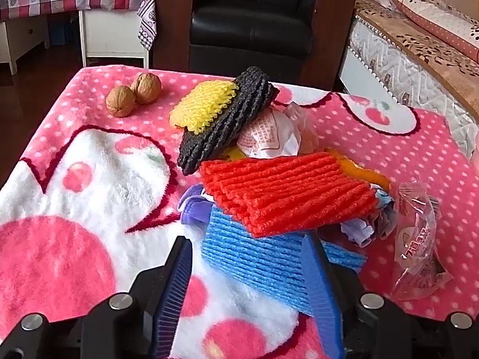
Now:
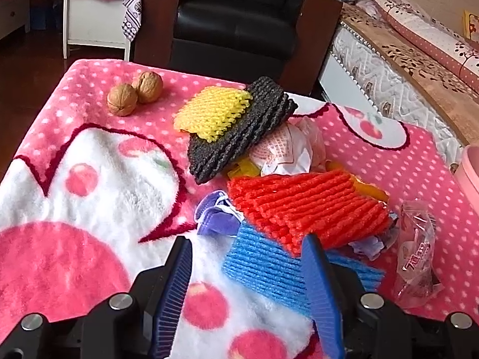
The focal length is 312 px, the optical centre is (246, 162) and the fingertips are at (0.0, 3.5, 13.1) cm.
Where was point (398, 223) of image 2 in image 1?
[395, 207]
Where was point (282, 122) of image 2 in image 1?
[264, 108]
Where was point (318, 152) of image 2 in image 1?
[309, 138]
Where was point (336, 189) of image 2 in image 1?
[318, 171]
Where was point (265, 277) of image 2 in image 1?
[241, 263]
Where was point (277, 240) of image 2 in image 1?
[242, 222]
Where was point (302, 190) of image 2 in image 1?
[277, 172]
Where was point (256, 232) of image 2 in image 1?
[225, 215]
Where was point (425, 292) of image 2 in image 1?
[427, 281]
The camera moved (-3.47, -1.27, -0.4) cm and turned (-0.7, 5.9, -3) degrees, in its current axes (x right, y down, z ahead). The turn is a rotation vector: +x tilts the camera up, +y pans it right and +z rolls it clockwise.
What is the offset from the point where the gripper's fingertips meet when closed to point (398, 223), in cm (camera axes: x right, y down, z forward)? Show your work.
Match in image 1: (395, 207)
Lens distortion: too large to triangulate
Estimated depth ≈ 22.6 cm
Right of the camera ≈ 12.2 cm
Down from the camera ≈ 4.9 cm
Offset = (right, down, depth) - fingertips = (12.2, 4.9, 22.6) - (0.0, 3.5, 13.1) = (12.2, 1.4, 9.5) cm
Is that point where the fingertips would close? no
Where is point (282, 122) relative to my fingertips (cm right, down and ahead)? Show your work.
Match in image 1: (264, 108)
Lens distortion: small
Without the rotation = (264, 108) rotated by (0.7, -5.9, 3) degrees = (235, 104)
Disparity in x = 235 - 282 = -47 px
Pixels from centre = 235 - 246 = -11 px
Depth = (focal length × move right - pixels from centre × move ahead) / disparity = (312 × (-3.47) - (-11) × (-0.4)) / (-47) = (-1082.64 - 4.4) / (-47) = -1087.04 / (-47) = 23.1 cm
Right of the camera = (x - centre x) × depth / focal length = (282 - 246) × 23.1 / 312 = 2.7 cm
Down from the camera = (y - centre y) × depth / focal length = (122 - 162) × 23.1 / 312 = -3.0 cm
Offset = (right, down, depth) - fingertips = (2.7, -3.0, 23.1) - (0.0, 3.5, 13.1) = (2.7, -6.5, 10.0) cm
Is that point where the fingertips would close? no
